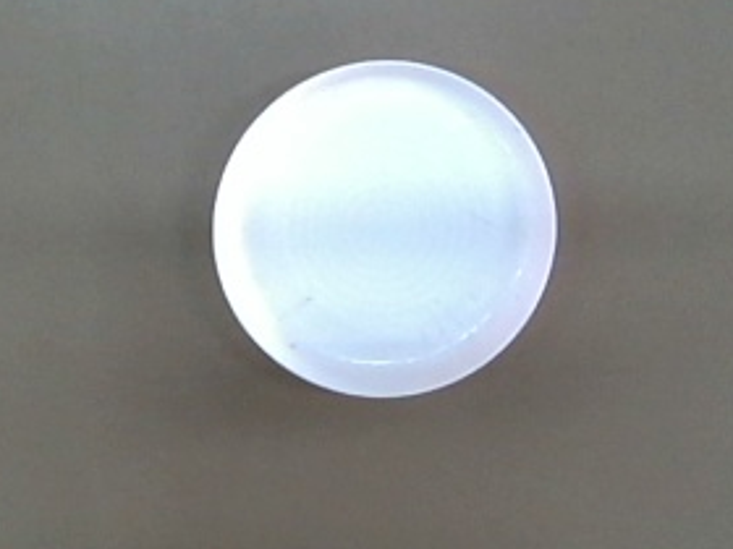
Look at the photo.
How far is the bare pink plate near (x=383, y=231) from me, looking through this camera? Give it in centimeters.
about 56.3 centimeters
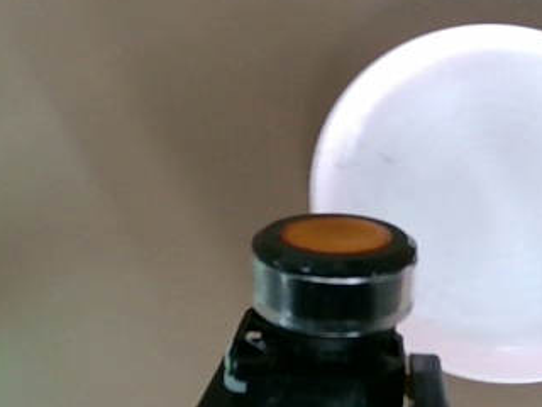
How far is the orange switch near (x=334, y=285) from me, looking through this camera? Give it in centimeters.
about 13.1 centimeters
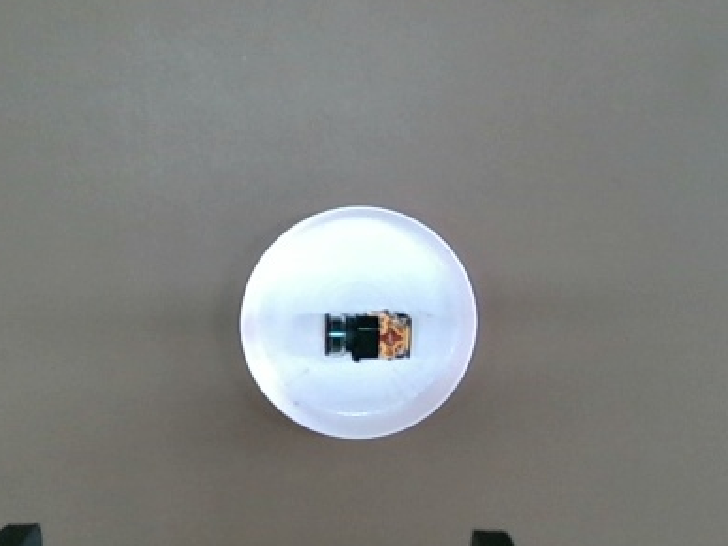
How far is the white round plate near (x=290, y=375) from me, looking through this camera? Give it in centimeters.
about 58.7 centimeters
